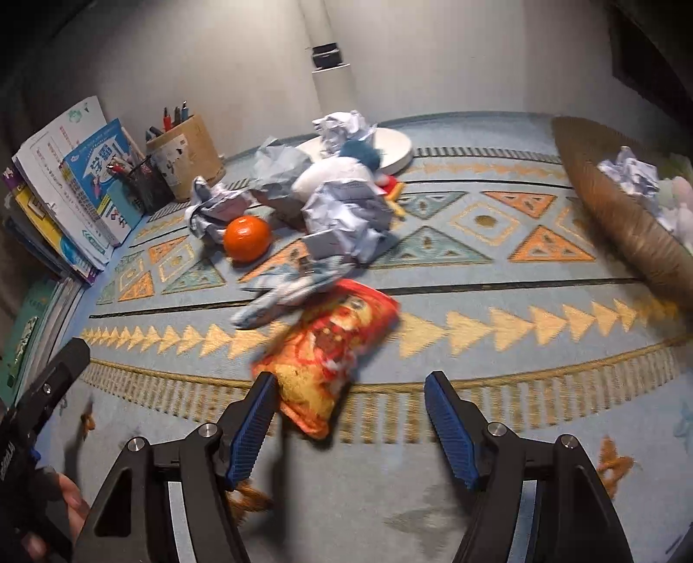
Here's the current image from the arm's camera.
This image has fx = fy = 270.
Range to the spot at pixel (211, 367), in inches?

Around 6.1 inches.

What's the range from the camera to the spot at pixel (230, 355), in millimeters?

Around 159 millimeters.

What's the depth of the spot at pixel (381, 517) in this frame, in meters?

Around 0.092 meters.

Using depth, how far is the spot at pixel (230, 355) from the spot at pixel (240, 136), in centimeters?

Around 36.7 centimeters.

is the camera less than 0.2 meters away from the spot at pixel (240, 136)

Nope.

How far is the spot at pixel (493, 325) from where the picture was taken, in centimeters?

Around 13.5 centimeters.

